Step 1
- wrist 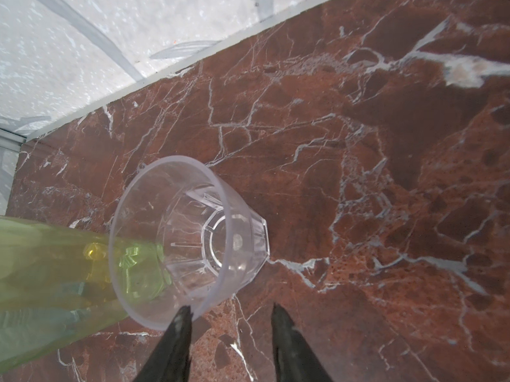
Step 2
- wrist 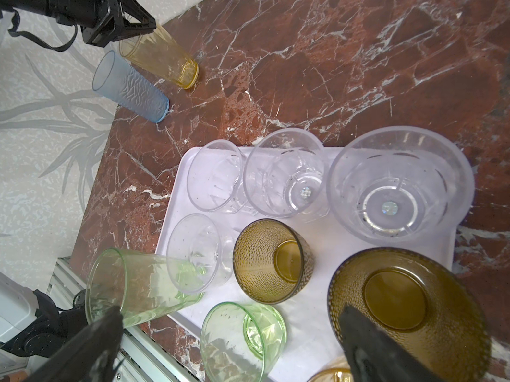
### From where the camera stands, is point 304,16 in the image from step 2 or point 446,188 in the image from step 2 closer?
That's point 446,188 in the image from step 2.

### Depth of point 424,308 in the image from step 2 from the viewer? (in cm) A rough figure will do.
The depth is 21cm.

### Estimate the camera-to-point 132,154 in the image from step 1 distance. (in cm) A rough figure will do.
That's 27cm.

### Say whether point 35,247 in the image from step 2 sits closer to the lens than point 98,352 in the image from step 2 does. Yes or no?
no

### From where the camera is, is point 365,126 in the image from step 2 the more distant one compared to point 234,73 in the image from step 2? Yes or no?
no

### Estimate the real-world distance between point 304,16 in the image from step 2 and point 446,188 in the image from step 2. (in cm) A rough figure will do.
My estimate is 33cm.

